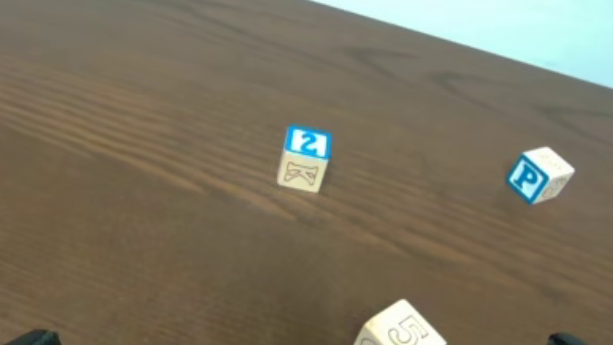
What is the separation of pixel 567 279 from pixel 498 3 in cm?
35.8

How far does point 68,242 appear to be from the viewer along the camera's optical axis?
277 mm

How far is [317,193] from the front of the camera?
34.9 cm

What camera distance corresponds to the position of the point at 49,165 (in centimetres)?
31.7

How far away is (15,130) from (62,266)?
0.121 meters

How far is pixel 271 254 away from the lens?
0.989ft

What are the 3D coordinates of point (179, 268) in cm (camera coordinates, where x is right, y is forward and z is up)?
(-7.0, 28.1, -5.3)

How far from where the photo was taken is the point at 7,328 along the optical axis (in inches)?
9.19

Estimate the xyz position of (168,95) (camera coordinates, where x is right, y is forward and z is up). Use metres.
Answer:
(-0.107, 0.399, 0.060)

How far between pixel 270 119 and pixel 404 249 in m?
0.148

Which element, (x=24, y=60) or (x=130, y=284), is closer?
(x=130, y=284)

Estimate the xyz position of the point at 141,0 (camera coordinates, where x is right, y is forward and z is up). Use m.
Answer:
(-0.164, 0.508, 0.171)

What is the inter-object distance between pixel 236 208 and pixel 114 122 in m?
0.114

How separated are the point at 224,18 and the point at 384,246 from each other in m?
0.306

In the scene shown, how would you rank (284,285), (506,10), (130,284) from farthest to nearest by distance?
(506,10), (284,285), (130,284)

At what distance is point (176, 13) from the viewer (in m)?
0.504

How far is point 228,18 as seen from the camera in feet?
1.699

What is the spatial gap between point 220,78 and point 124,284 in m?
0.217

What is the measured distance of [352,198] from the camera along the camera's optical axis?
353mm

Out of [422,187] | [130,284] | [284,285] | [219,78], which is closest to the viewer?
[130,284]

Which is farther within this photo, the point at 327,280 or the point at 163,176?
the point at 163,176

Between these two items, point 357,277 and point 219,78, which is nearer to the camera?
point 357,277

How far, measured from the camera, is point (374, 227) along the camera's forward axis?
337mm
